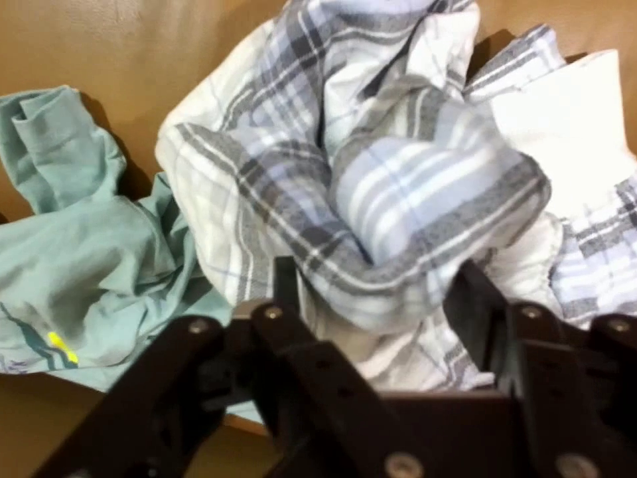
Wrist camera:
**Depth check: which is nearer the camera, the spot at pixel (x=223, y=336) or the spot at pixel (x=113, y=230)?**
spot at pixel (x=223, y=336)

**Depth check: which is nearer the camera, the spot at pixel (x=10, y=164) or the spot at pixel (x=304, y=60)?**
spot at pixel (x=304, y=60)

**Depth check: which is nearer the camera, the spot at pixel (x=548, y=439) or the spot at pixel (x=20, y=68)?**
spot at pixel (x=548, y=439)

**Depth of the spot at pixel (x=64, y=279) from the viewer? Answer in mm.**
296

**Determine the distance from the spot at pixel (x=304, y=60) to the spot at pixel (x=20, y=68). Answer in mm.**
219

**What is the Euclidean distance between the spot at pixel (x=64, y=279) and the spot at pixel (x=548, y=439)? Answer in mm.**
294

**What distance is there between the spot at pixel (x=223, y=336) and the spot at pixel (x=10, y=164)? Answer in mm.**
259

